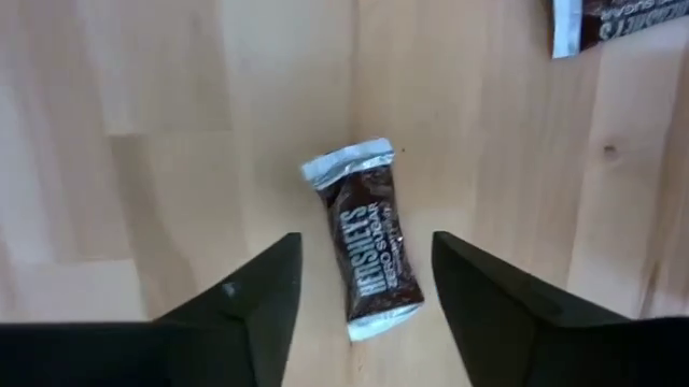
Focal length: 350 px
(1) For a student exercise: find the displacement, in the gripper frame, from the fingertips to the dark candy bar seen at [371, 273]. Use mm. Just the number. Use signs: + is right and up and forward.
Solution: [0, -15, 10]
